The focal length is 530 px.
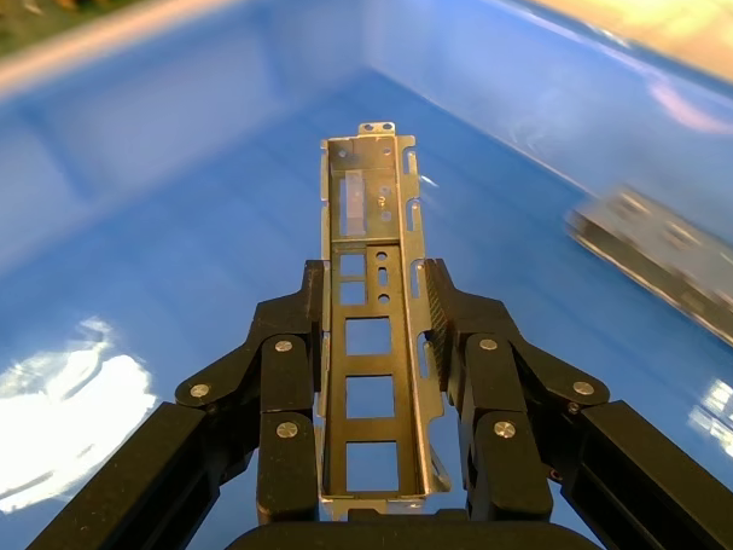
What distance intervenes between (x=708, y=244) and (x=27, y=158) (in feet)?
1.002

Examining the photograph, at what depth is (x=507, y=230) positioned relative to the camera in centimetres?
26.1

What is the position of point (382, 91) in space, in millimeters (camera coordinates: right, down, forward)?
(10, -116, 334)

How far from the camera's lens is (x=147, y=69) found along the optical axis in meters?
0.241

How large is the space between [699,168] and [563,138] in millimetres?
64

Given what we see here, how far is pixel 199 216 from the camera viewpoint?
27.2cm

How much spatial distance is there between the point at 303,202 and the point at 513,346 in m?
0.176

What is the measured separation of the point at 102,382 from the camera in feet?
0.715

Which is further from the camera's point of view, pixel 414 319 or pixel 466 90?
pixel 466 90

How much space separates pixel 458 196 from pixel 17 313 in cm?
22.3

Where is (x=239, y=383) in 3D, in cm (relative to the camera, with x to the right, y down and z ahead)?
(-2.7, 2.3, 11.0)

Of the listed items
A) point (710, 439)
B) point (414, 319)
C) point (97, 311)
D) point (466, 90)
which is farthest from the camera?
point (466, 90)

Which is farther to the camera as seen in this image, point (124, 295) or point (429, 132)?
point (429, 132)

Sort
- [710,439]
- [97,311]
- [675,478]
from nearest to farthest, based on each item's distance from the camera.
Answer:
[675,478], [710,439], [97,311]

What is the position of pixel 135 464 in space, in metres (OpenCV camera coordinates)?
(-0.038, 0.032, 0.086)

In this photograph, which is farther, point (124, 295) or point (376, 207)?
point (124, 295)

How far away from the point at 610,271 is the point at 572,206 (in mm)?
42

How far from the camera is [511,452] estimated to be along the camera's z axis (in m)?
0.090

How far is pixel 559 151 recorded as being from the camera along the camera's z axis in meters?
0.276

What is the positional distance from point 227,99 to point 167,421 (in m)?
0.227

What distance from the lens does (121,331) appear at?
0.762ft

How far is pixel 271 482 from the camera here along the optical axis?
8.3 cm

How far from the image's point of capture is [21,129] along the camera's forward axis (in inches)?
8.73
